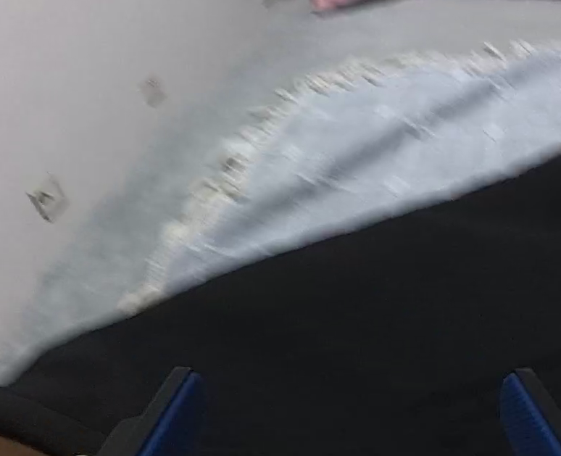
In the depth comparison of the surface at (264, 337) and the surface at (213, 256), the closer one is the surface at (264, 337).
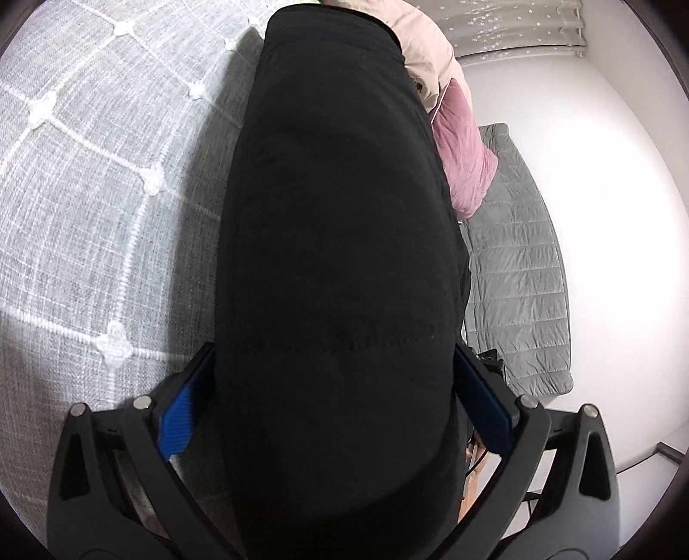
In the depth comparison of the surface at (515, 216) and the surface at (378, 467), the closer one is the surface at (378, 467).
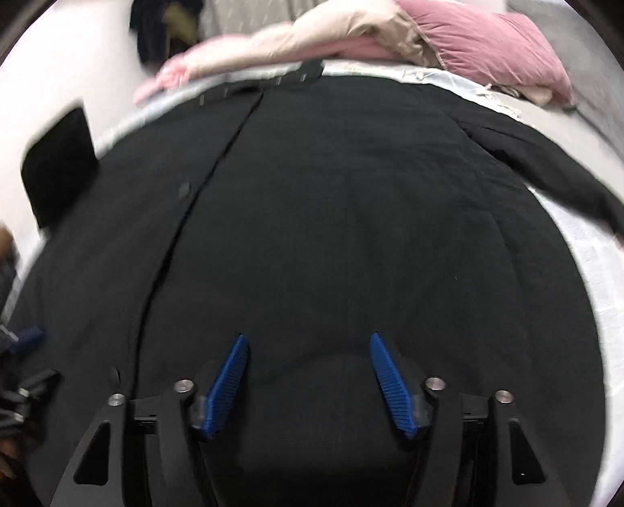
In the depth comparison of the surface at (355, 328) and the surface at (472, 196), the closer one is the surface at (355, 328).
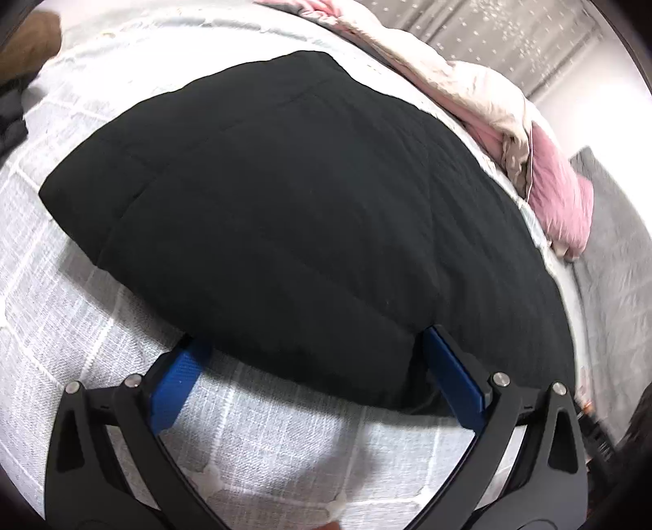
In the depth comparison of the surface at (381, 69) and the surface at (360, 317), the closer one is the surface at (360, 317).
